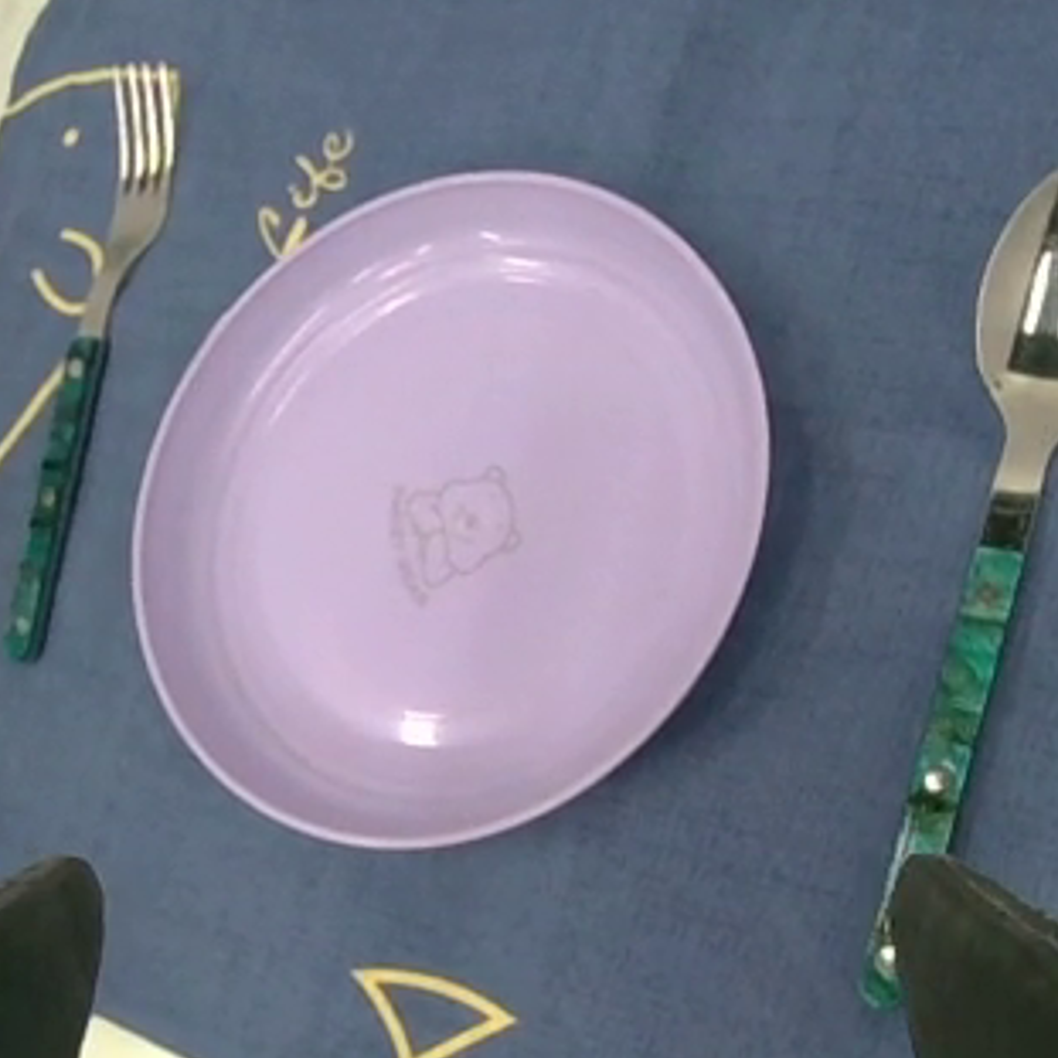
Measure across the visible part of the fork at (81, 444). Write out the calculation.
Real size ≈ 22.0 cm
Opposite edges: (42, 651), (154, 67)
Apparent size = √((154 − 42)² + (651 − 67)²) = 595 px
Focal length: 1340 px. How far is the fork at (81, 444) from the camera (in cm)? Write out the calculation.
Distance = focal length × real size ÷ apparent size = 1340 × 22.0 ÷ 595 = 49.5 cm
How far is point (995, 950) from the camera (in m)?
0.12
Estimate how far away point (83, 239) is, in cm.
48.4
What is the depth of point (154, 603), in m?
0.41
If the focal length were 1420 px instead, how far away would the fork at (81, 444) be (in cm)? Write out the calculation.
Distance = focal length × real size ÷ apparent size = 1420 × 22.0 ÷ 595 = 52.5 cm
